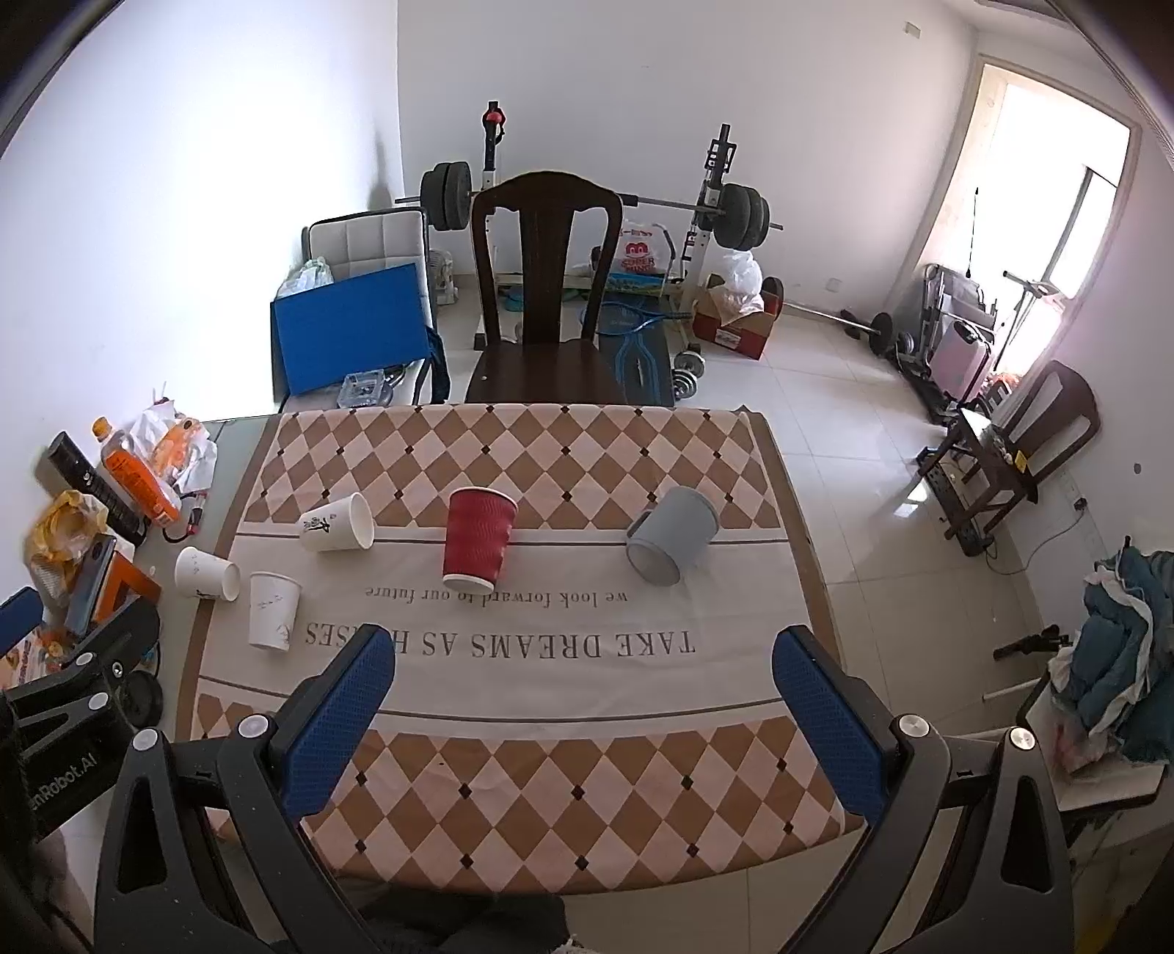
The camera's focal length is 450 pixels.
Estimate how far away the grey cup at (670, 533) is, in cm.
55.8
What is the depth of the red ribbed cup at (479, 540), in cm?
52.3
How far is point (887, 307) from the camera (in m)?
2.333
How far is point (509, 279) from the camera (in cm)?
216.4
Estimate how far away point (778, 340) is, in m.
2.272
